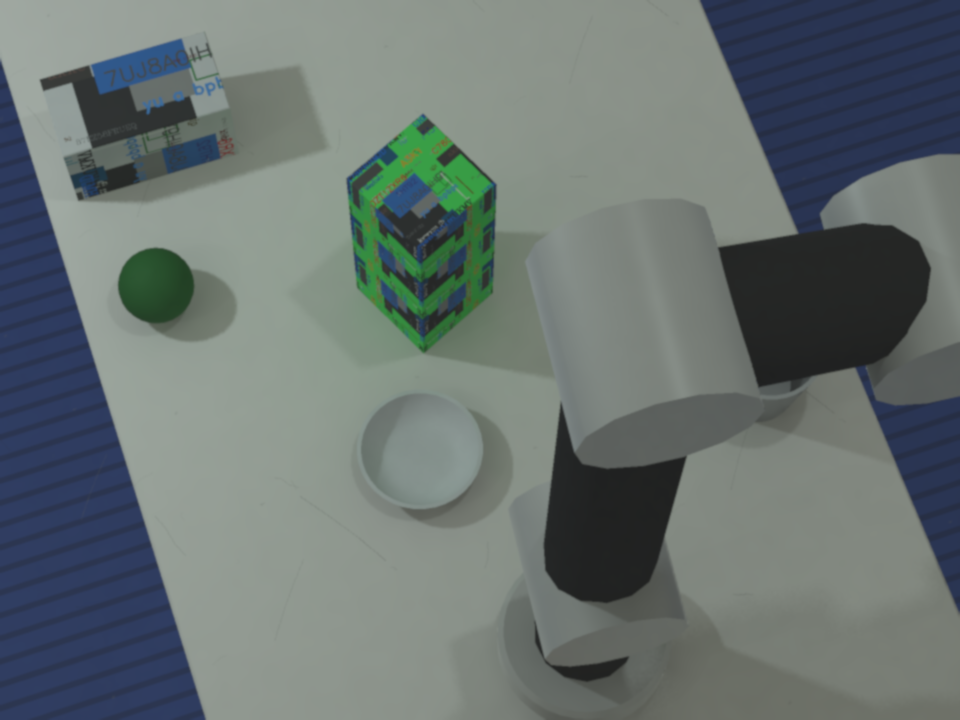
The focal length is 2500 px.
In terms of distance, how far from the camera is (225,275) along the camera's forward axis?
1860 mm

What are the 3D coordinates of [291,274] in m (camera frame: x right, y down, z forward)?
(-0.140, -0.064, 1.860)

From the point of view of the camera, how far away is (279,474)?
5.923ft

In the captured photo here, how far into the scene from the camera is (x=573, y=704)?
67.42 inches

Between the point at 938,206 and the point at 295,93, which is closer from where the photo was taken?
the point at 938,206

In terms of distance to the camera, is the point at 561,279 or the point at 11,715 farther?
the point at 11,715

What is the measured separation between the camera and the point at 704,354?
3.772 ft

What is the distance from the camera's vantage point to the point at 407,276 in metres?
1.73

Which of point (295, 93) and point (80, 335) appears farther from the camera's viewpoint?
point (80, 335)

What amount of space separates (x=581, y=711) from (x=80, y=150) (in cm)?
54.1

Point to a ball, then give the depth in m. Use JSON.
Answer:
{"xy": [156, 285], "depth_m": 1.799}

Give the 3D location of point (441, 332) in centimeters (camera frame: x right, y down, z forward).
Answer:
(-2.8, -2.0, 183.2)

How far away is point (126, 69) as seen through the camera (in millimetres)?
1831

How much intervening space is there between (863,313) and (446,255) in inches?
20.85

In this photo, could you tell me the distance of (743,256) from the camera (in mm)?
1207

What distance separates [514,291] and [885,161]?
2.817 feet

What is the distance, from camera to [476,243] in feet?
5.70

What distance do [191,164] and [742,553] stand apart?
0.51m
